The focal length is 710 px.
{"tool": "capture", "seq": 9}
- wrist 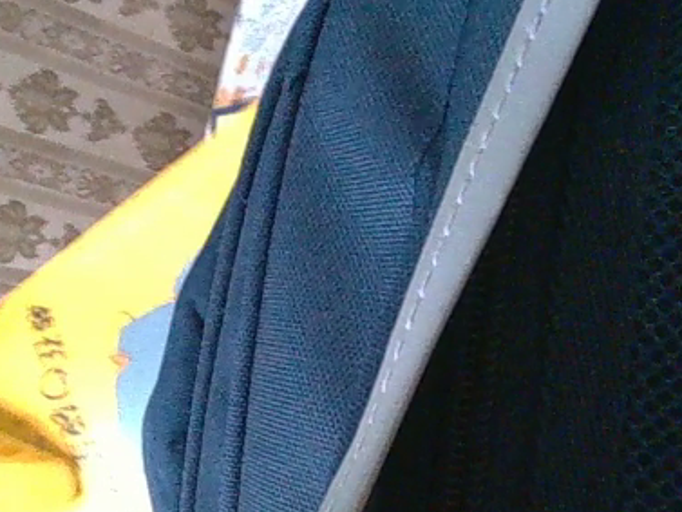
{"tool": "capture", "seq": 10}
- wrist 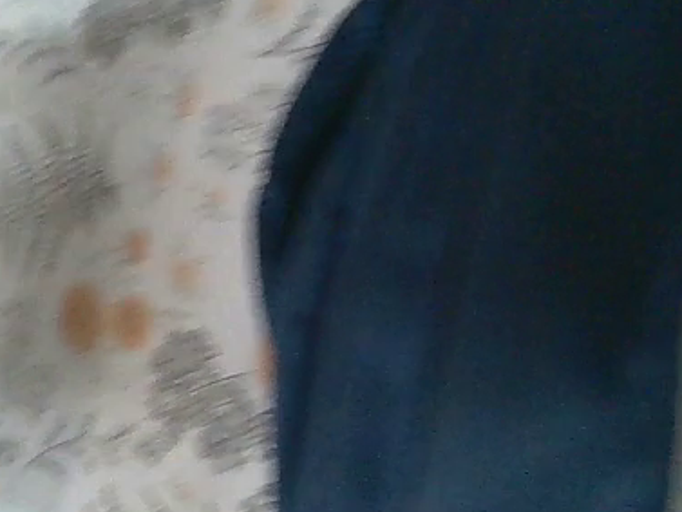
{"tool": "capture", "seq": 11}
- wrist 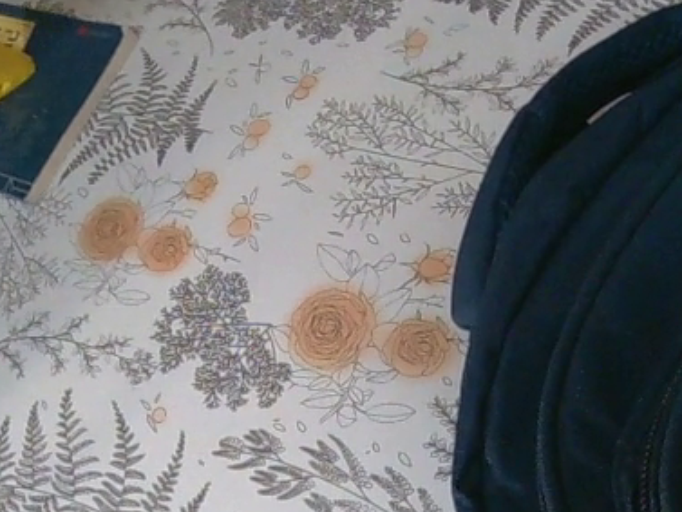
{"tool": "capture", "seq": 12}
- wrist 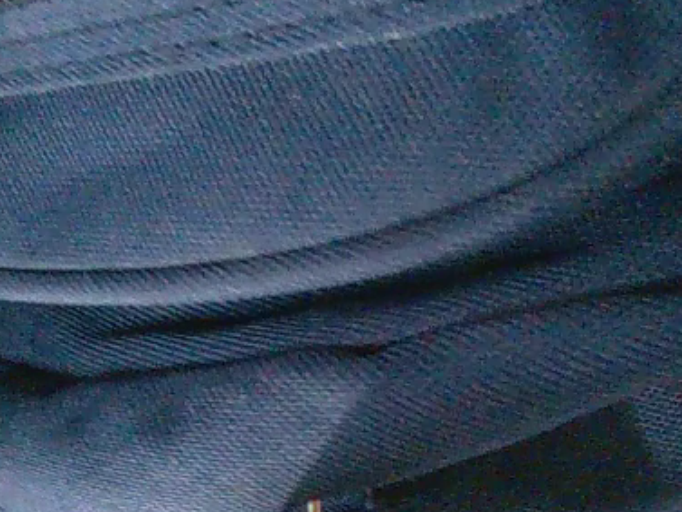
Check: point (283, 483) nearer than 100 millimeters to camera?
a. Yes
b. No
a
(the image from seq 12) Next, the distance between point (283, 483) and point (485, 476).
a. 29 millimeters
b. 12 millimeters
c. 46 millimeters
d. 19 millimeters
a
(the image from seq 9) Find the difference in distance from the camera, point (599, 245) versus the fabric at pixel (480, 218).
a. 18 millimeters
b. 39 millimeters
b
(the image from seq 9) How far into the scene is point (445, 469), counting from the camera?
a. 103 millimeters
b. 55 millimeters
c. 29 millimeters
a
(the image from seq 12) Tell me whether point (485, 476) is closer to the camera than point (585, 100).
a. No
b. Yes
a
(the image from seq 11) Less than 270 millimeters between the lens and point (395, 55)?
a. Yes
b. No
b
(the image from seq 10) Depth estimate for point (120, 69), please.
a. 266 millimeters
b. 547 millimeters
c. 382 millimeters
c
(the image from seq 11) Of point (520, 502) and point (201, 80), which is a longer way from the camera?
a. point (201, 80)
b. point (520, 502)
a
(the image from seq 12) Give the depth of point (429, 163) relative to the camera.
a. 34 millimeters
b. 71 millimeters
b
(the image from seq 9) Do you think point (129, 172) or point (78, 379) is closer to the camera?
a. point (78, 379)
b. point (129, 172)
a
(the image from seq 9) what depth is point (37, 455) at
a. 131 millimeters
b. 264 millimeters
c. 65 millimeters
b
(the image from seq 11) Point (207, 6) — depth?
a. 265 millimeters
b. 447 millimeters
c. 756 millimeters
b
